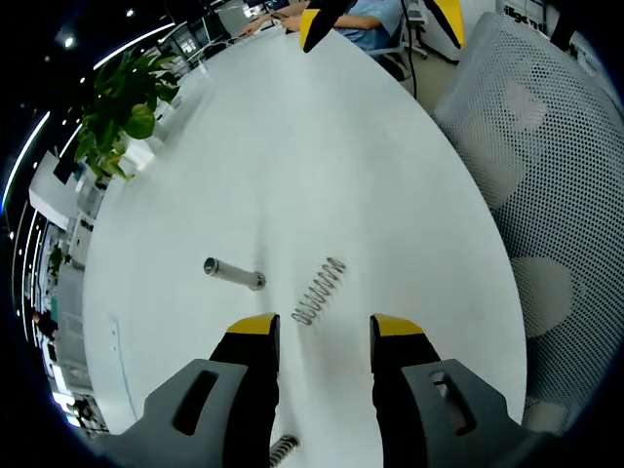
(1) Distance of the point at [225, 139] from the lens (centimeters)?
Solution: That's 27.4 cm.
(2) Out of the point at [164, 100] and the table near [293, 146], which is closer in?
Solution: The table near [293, 146], by the look of it.
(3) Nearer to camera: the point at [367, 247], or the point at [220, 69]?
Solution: That's the point at [367, 247].
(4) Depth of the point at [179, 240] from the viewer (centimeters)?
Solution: The depth is 21.8 cm.
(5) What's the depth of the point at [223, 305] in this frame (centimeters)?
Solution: Approximately 16.6 cm.
